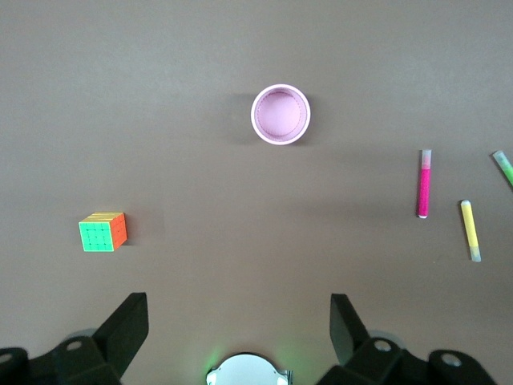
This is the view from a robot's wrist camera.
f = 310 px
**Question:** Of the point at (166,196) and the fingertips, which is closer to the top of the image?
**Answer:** the point at (166,196)

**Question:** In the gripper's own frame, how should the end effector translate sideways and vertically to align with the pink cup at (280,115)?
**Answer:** right: 0.049 m, up: 0.171 m

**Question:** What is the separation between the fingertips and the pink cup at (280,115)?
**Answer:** 0.444 m

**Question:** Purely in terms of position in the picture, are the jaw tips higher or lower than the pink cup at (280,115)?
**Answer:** lower

